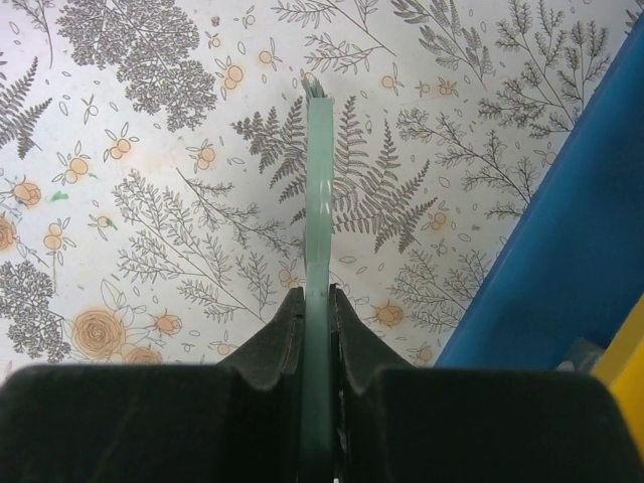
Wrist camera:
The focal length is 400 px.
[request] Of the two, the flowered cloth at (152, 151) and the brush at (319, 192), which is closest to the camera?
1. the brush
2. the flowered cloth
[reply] 1
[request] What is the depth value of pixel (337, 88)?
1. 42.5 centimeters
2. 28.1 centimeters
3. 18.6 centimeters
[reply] 2
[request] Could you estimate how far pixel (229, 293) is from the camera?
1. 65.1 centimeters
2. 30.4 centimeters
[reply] 2
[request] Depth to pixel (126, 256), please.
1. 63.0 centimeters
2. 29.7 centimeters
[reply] 2
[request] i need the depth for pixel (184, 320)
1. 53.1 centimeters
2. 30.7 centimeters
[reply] 2
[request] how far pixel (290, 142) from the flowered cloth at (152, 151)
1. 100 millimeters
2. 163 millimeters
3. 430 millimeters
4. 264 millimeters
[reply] 1
